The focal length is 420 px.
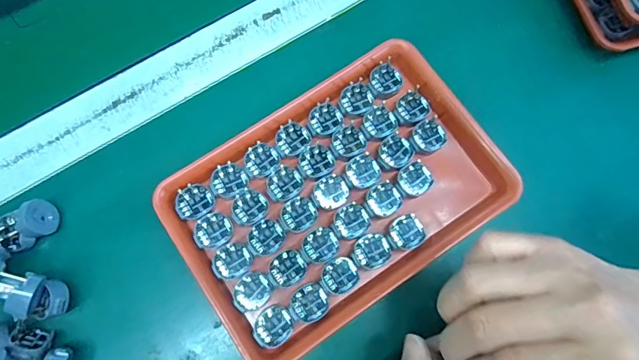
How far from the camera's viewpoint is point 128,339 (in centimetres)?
30.7

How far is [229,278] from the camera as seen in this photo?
0.30 m

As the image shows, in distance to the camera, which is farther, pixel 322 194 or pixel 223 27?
pixel 223 27

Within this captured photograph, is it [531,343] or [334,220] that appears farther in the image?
[334,220]

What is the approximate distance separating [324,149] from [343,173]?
24 millimetres

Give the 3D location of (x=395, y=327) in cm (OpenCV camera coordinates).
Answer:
(5.8, 11.2, 33.1)

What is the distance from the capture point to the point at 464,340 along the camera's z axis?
21.6 centimetres

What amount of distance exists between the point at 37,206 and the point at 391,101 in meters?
0.28

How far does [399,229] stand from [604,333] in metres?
0.14

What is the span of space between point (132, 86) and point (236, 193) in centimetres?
13.1

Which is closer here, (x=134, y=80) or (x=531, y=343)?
(x=531, y=343)

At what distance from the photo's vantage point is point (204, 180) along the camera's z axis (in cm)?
31.8

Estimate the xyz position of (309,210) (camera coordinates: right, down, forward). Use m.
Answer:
(-0.008, 0.023, 0.320)

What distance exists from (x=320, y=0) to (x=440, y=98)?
5.45 inches

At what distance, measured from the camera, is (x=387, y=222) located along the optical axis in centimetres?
32.3

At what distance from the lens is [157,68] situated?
0.35 meters

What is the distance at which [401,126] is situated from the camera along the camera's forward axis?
341 millimetres

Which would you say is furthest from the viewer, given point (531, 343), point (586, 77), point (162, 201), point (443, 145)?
point (586, 77)

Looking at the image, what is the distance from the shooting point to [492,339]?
208 mm

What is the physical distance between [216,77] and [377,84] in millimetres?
135

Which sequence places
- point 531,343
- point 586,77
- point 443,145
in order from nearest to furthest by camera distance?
1. point 531,343
2. point 443,145
3. point 586,77

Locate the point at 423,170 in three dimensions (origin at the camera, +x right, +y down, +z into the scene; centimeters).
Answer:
(7.9, -0.8, 33.3)

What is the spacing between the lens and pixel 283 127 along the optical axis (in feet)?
1.08
